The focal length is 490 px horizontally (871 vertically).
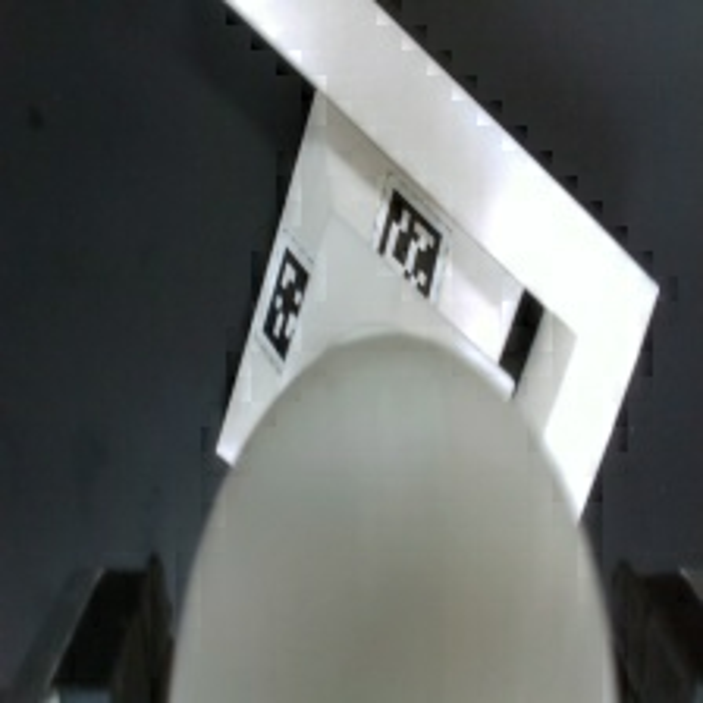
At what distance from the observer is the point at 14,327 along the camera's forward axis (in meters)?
0.188

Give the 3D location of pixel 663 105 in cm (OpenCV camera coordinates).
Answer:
(11.0, -4.8, 17.8)

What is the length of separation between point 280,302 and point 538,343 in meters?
0.090

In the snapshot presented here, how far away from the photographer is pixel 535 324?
17.9cm

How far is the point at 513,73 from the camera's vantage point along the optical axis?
17.7cm

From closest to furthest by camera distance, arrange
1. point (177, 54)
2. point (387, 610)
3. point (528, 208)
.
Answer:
1. point (387, 610)
2. point (528, 208)
3. point (177, 54)

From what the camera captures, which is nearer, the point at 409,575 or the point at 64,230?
the point at 409,575

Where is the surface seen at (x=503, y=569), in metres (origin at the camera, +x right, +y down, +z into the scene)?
(0.019, 0.017, 0.065)

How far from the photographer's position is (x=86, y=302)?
18.6 centimetres

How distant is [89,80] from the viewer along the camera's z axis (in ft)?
0.581

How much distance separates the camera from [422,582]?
0.210 feet

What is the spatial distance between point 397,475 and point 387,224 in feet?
0.338

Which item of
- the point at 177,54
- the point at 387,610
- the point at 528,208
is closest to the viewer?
the point at 387,610

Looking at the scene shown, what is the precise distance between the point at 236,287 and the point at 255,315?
0.034 feet

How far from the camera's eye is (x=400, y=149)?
0.149 meters

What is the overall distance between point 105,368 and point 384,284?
12.3 centimetres

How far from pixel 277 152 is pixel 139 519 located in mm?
98

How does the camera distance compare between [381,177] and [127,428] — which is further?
[127,428]

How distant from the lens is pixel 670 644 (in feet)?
0.254

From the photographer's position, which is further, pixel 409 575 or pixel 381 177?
pixel 381 177

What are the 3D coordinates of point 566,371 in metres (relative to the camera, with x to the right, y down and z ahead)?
(0.067, 0.005, 0.159)

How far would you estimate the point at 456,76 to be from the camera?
0.581 feet

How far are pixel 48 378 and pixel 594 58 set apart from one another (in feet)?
0.696
